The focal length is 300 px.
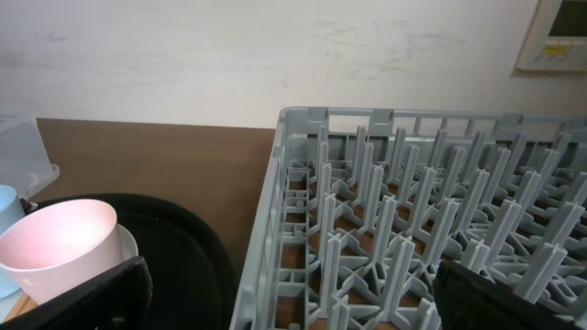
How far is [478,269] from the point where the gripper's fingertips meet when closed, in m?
0.215

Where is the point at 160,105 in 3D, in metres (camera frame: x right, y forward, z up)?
(-0.277, 0.632, 0.124)

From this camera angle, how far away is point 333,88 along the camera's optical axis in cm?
58.2

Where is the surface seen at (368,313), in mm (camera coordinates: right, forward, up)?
(65, 247, -125)

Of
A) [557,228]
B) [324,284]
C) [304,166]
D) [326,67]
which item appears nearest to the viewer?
[324,284]

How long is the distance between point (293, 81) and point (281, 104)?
5.4cm

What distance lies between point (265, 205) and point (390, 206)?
0.110m

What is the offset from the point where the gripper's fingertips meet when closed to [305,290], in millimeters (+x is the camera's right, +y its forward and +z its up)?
(14, 170, -78)

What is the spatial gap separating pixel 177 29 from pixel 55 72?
0.293 m

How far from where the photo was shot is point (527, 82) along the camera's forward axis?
0.543 metres

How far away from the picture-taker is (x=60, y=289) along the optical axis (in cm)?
21.0

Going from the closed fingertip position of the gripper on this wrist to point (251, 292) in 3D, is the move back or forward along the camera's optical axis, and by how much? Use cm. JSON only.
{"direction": "forward", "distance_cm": 7.5}

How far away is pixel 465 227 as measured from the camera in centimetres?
33.4

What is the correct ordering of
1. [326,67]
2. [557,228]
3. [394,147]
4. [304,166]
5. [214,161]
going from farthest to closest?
[326,67]
[214,161]
[304,166]
[394,147]
[557,228]

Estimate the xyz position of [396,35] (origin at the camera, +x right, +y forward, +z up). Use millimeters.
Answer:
(188, 528, 230)

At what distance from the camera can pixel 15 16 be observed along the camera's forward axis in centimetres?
57.0

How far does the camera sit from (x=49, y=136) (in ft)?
1.928

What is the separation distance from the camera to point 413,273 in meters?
0.279

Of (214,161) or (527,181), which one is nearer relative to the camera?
(527,181)

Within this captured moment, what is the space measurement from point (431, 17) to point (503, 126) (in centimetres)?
22.4

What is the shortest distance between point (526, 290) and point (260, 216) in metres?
0.219

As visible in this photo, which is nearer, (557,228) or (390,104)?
(557,228)

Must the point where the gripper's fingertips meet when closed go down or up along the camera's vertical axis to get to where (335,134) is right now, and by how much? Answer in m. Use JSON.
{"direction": "up", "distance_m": 0.082}

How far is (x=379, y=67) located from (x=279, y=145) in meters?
0.328

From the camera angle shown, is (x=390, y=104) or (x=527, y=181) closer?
(x=527, y=181)

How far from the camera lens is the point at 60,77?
62.0cm

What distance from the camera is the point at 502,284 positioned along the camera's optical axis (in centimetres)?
27.7
